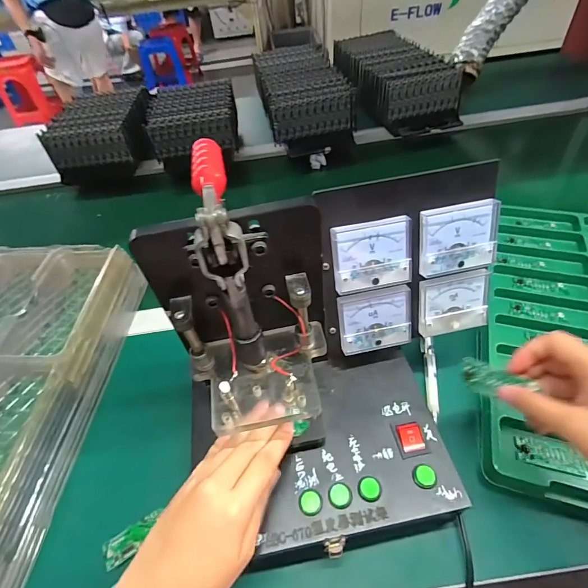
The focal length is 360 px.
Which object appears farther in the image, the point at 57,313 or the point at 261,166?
the point at 261,166

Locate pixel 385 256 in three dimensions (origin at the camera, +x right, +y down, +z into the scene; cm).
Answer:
(7.8, -3.2, 30.8)

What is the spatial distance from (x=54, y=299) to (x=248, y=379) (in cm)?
33.1

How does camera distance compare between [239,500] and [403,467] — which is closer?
[239,500]

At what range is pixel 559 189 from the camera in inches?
38.36

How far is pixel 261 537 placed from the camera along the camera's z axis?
0.27 meters

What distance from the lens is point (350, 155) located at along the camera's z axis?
74.9 centimetres

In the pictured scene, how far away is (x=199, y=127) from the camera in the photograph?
69.7 centimetres

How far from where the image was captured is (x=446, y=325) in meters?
0.34

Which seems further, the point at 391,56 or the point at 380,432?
the point at 391,56

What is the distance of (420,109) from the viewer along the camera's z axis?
0.76 meters

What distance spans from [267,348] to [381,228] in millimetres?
135

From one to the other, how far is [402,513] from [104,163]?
0.79 m

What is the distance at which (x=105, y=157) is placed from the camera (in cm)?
73.3

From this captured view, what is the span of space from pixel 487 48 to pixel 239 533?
1.12 metres

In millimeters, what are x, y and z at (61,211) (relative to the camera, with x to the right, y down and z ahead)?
(-497, -176, 772)

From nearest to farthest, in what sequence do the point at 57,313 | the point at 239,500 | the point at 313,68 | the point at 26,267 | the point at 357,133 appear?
1. the point at 239,500
2. the point at 57,313
3. the point at 26,267
4. the point at 357,133
5. the point at 313,68

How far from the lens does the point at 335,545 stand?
0.898 feet

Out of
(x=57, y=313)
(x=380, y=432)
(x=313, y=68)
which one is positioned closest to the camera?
(x=380, y=432)

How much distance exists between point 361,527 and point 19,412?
0.35 metres

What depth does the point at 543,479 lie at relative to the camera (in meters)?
0.30

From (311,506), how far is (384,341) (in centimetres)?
15.1

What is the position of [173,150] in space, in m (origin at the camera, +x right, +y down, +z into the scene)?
(-0.243, -0.288, 0.726)
